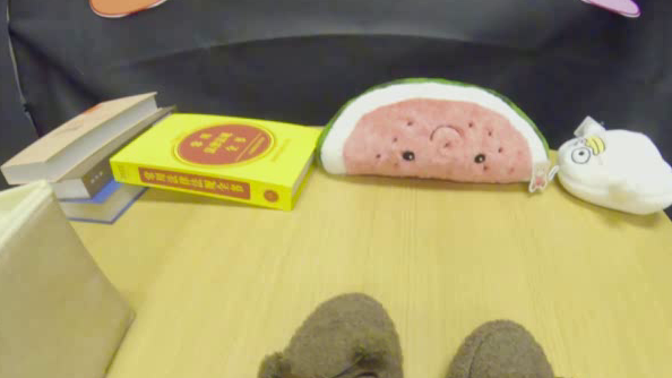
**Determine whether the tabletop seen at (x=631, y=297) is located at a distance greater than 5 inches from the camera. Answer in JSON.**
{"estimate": true}

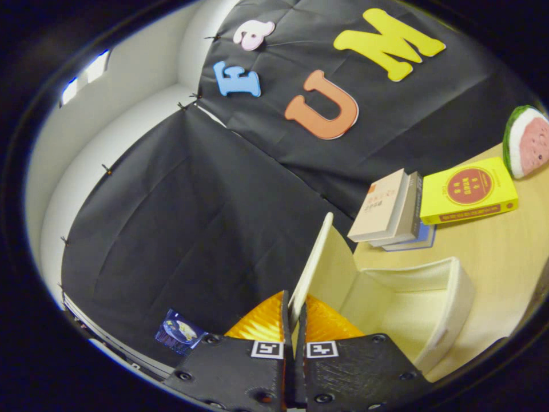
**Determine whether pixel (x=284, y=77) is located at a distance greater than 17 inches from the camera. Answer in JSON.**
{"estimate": true}

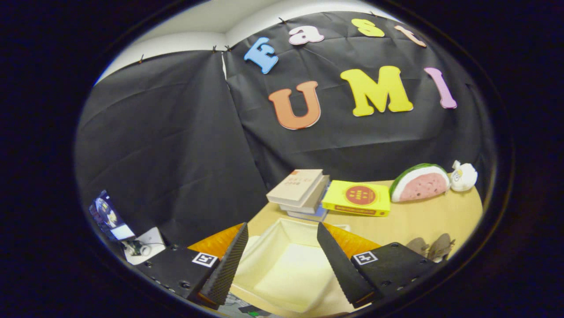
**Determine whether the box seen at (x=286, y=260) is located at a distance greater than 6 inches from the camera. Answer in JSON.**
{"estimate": true}

